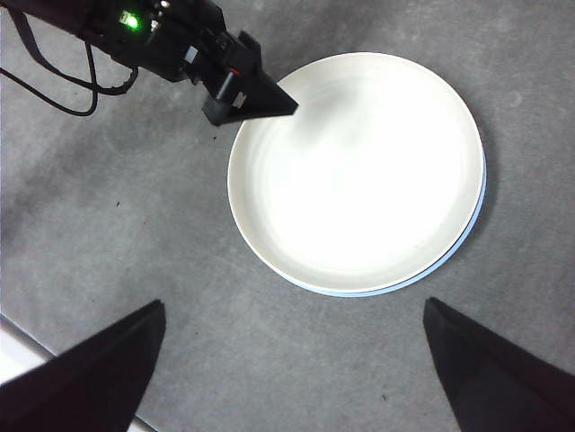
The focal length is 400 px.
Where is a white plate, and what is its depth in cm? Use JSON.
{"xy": [355, 171], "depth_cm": 35.5}
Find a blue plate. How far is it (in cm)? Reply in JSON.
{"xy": [467, 228], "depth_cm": 29.3}
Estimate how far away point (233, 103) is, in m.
0.295
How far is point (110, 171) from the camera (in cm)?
43.6
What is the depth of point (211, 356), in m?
0.337
